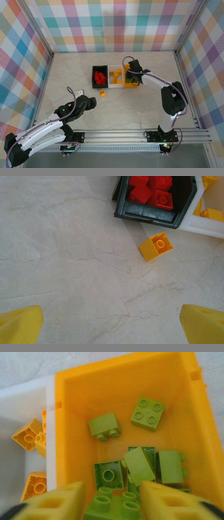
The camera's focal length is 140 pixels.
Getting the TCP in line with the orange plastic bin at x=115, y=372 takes 3 millimetres to the right and 69 millimetres up.
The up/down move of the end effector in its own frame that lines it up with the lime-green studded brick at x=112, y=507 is 3 millimetres down.
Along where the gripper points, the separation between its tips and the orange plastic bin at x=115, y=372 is 68 millimetres.
